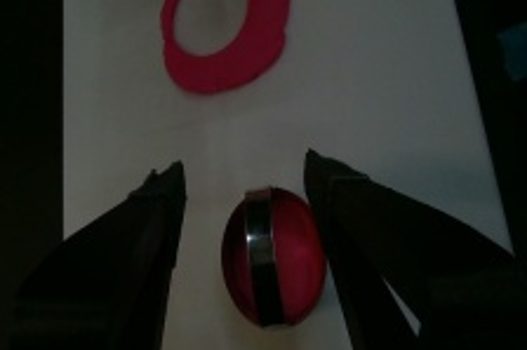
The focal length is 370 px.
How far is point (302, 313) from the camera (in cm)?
17.5
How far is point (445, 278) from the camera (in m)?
0.071
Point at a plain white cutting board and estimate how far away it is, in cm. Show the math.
Location: (372, 73)
Endpoints: (64, 133), (483, 133)
Span in the image = 483 − 64 = 419 px
True span ≈ 26.1 cm
Depth = focal length × true span ÷ span in the image = 370 × 26.1 ÷ 419 = 23.0 cm
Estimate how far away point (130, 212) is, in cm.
10.3
